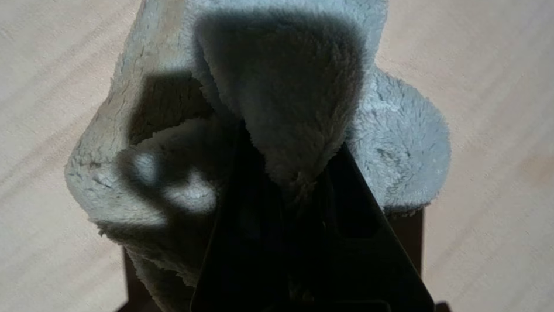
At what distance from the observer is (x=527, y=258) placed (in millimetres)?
161

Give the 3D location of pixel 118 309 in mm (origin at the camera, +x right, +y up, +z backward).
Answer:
(-63, -61, -149)

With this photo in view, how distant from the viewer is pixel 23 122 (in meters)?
0.137

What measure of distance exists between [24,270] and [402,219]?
150 millimetres

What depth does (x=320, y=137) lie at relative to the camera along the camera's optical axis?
0.098 metres

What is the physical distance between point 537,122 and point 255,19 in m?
0.123

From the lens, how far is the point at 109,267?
0.147 metres

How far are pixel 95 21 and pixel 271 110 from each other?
8.5cm

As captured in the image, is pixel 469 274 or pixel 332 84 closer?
pixel 332 84

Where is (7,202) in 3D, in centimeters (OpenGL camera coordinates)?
(-10.4, -1.8, -14.0)

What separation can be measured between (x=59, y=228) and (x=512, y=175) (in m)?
0.180

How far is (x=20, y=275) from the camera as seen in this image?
0.144 metres

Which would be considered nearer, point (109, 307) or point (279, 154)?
point (279, 154)

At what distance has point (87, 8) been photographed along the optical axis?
5.27 inches

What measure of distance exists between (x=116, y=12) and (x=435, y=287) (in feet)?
0.544

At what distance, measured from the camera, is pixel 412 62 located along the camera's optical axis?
0.481 ft

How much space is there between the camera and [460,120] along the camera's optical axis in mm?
151

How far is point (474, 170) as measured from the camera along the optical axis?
154mm

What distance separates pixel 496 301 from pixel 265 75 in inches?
5.47

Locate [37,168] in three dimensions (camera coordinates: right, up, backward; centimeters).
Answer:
(-9.2, -0.5, -14.0)

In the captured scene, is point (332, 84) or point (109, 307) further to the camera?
point (109, 307)
